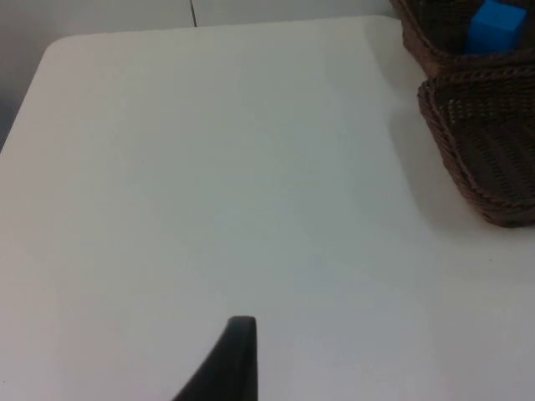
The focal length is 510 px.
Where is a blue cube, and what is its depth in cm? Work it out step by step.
Location: (497, 27)
Edge pixels: (470, 23), (518, 38)
Size in the image = √((518 - 470)² + (38 - 23)²) = 50 px
Physical size ≈ 5.7 cm
Distance from the camera = focal length × physical size / size in the image = 510 × 5.7 / 50 = 58.1 cm
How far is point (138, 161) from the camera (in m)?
0.576
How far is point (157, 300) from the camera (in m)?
0.458
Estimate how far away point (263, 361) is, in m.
0.417
